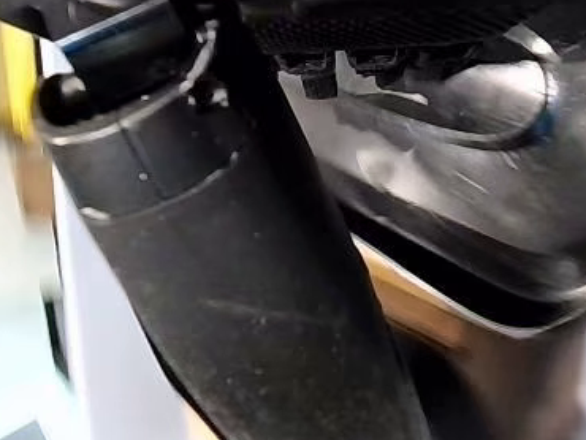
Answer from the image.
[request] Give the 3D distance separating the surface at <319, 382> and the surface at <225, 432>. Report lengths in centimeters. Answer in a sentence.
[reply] Going straight from the surface at <319, 382> to the surface at <225, 432> covers 1.9 centimeters.
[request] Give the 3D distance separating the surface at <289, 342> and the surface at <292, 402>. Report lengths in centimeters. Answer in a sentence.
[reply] Going straight from the surface at <289, 342> to the surface at <292, 402> covers 1.2 centimeters.
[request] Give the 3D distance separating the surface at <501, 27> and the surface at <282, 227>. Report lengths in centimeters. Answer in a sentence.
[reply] Going straight from the surface at <501, 27> to the surface at <282, 227> covers 4.1 centimeters.
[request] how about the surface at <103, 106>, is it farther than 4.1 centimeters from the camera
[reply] yes
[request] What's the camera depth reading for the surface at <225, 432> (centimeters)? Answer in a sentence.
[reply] The distance from the camera to the surface at <225, 432> is 8.2 centimeters.
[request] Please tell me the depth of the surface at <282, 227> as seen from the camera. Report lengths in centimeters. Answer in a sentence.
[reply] In this image, the depth of the surface at <282, 227> is roughly 6.6 centimeters.
